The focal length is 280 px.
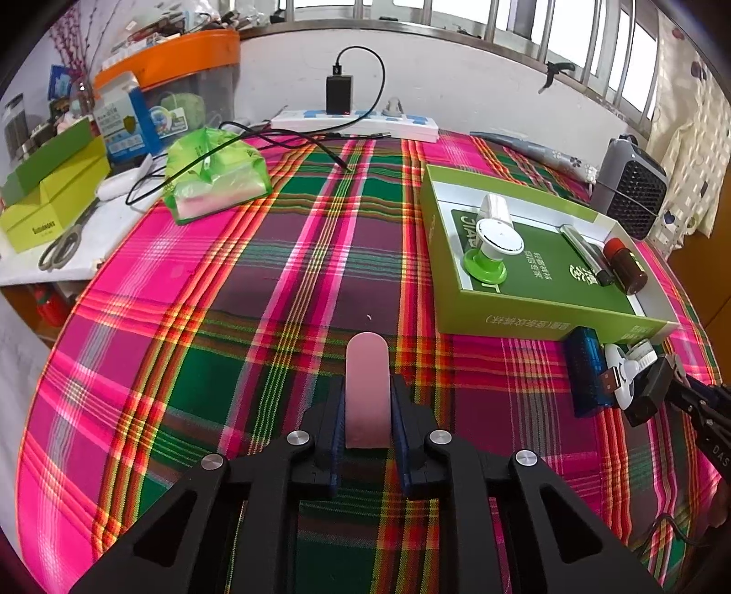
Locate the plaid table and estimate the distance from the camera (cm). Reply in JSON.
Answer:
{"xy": [229, 320], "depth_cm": 14.8}

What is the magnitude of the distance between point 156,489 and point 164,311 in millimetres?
108

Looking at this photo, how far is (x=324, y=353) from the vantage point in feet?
0.456

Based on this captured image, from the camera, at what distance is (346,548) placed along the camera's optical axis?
83 mm

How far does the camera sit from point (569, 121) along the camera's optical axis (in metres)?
0.435

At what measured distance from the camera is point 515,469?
60 mm

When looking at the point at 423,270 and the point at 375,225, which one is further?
the point at 375,225

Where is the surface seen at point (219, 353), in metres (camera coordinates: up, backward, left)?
(-0.023, -0.134, 0.077)

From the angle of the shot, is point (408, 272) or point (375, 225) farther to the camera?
point (375, 225)

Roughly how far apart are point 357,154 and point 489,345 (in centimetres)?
27.1

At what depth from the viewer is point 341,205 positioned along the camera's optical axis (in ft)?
0.732

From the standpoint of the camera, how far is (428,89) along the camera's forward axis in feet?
1.459

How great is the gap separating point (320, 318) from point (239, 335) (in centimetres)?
4.6

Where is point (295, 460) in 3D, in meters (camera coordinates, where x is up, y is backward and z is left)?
(-0.042, -0.070, 0.020)

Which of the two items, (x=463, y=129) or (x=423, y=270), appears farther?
(x=463, y=129)

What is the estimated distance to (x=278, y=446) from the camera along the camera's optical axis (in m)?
0.073

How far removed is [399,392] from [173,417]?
0.364 feet

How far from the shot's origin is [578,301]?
0.173 metres
